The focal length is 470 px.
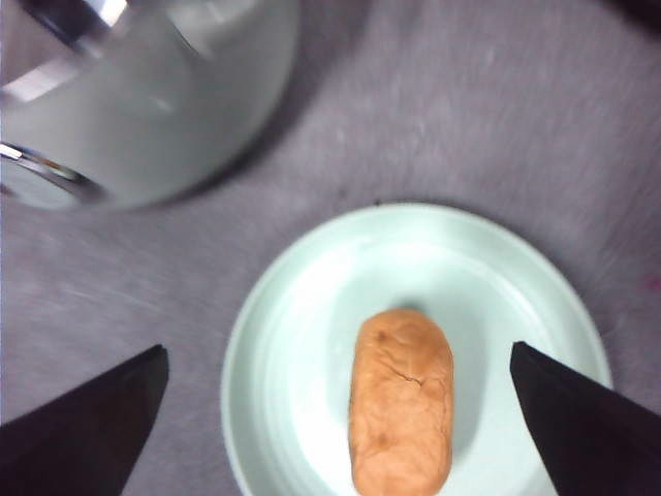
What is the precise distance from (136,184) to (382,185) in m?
0.148

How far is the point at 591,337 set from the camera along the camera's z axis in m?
0.232

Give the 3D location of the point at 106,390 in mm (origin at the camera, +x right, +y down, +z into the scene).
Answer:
(-46, 28, 92)

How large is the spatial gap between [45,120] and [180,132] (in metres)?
0.062

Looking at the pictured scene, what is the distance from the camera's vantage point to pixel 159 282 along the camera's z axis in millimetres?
316

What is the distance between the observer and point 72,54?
7.78 inches

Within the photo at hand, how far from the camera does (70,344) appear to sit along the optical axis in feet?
1.048

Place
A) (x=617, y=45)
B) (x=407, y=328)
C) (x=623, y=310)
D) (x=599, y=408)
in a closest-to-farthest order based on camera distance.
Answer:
1. (x=599, y=408)
2. (x=407, y=328)
3. (x=623, y=310)
4. (x=617, y=45)

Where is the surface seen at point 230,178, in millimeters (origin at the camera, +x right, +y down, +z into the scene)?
(-75, -47, 323)

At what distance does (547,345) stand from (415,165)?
130mm

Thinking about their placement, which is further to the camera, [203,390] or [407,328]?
[203,390]

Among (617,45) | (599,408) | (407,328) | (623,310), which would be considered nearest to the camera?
(599,408)

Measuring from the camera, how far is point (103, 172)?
25.4 cm

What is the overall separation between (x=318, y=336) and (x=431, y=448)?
93mm

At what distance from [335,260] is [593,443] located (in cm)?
20.3

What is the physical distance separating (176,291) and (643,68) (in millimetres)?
324

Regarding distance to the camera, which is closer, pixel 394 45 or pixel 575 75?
pixel 575 75

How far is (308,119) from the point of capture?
0.322 meters

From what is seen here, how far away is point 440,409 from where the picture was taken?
212mm

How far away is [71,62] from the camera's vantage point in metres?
0.198

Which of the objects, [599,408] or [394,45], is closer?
[599,408]

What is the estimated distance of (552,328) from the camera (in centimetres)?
24.6

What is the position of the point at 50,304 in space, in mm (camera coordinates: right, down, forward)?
(-204, 41, 330)
